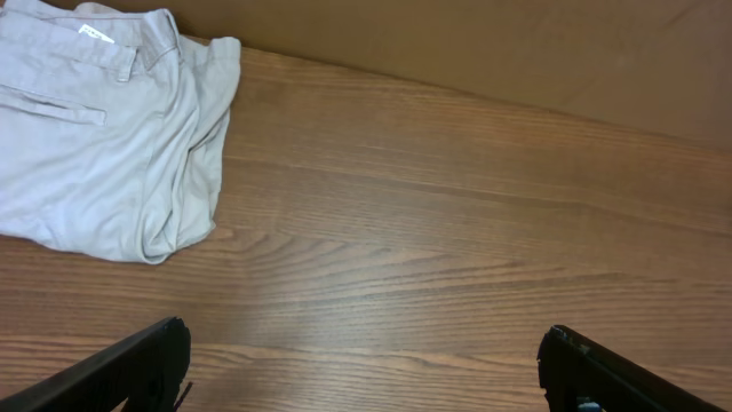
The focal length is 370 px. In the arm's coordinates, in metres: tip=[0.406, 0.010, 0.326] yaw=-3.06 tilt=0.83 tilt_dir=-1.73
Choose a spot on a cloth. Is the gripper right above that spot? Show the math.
Cloth: at (116, 107)
Going straight down, the gripper lands at: (288, 339)
Offset right in the picture ≈ -0.205 m
Offset up in the picture ≈ 0.234 m
Picture right, in the arm's axes = (cos(yaw), sin(yaw)) = (cos(-3.06), sin(-3.06)) = (-0.997, -0.082)
Picture up, in the arm's axes = (-sin(yaw), cos(yaw)) = (0.082, -0.997)
Move = offset right · picture right + offset up · picture up = -0.205 · (-0.997, -0.082) + 0.234 · (0.082, -0.997) = (0.224, -0.216) m
Target = tip + move = (0.406, 0.010) + (0.224, -0.216) = (0.630, -0.206) m
Distance to move = √(0.224² + (-0.216)²) = 0.311 m
Lined up (within 0.02 m)? 0.311 ≥ 0.02, so no
